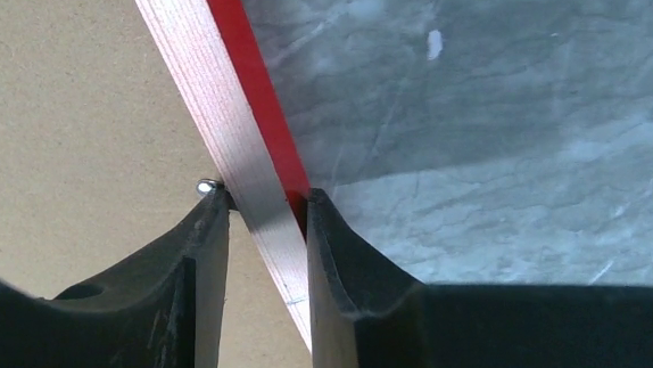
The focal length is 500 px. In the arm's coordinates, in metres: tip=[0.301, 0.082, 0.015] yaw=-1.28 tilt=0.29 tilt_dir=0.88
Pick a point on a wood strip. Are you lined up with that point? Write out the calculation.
Wood strip: pixel (206, 43)
Where the gripper would land: (269, 194)
Error right in the image ≈ -0.016 m
Error up in the image ≈ 0.048 m
Image right, in the arm's axes = (cos(yaw), sin(yaw)) = (cos(-1.28), sin(-1.28)) = (0.287, -0.958)
Image up, in the arm's axes = (-sin(yaw), cos(yaw)) = (0.958, 0.287)
Move = error right × image right + error up × image up = -0.016 × (0.287, -0.958) + 0.048 × (0.958, 0.287) = (0.041, 0.029) m
New position = tip + move = (0.301, 0.082) + (0.041, 0.029) = (0.342, 0.111) m
Length of the move = √(0.041² + 0.029²) = 0.050 m
Lined up (within 0.02 m)? 0.050 ≥ 0.02, so no
